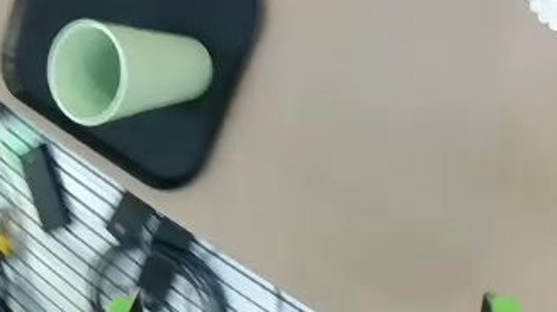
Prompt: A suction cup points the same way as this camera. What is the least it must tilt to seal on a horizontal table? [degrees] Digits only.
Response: 26

